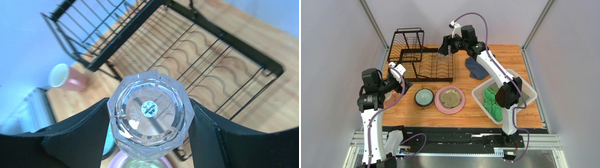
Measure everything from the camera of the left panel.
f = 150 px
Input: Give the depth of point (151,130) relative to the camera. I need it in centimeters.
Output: About 11.1 cm from the camera.
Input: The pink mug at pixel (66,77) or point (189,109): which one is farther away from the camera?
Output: The pink mug at pixel (66,77) is further.
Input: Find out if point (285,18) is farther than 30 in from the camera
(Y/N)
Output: N.
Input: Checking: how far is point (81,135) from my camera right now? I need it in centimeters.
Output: Somewhere near 8.4 cm.
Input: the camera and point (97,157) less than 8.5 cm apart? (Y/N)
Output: N.
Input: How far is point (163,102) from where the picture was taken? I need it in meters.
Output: Roughly 0.117 m.
